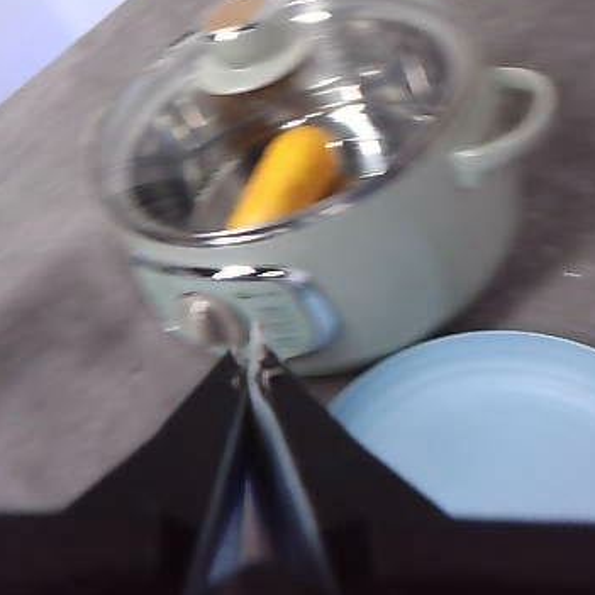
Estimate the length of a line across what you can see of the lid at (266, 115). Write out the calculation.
Real size: about 22.4 cm
Edge pixels: (117, 213), (440, 3)
Size in the image = sqrt((440 - 117)^2 + (213 - 3)^2) = 385 px
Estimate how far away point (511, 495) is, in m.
0.37
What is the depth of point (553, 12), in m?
0.64
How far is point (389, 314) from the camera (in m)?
0.41
